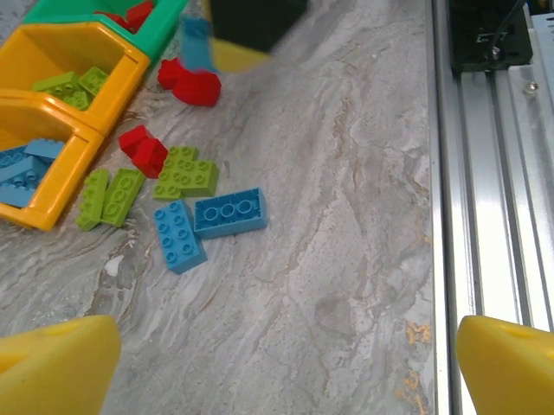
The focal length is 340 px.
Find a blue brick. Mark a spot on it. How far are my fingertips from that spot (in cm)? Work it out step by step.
Where the fingertips would meet: pixel (286, 335), depth ≈ 9.3 cm
Blue brick: pixel (239, 212), depth ≈ 30.6 cm
Forward = object depth - fingertip depth = 30.6 - 9.3 = 21.3 cm
Right of the fingertips ≈ -3.9 cm
Down from the fingertips ≈ -3.1 cm
Straight-line distance = √(forward² + right² + down²) = √(21.3² + (-3.9)² + (-3.1)²) = 21.9 cm
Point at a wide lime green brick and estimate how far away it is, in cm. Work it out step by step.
Location: (199, 175)
Edges: (180, 178), (217, 178)
Size in the image = 217 - 180 = 37 px
Real size ≈ 3.6 cm
Depth = focal length × real size / size in the image = 340 × 3.6 / 37 = 33.1 cm
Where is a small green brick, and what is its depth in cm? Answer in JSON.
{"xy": [122, 192], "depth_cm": 36.3}
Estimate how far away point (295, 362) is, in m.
0.257
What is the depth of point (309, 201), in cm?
31.6
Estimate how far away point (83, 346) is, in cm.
7.9
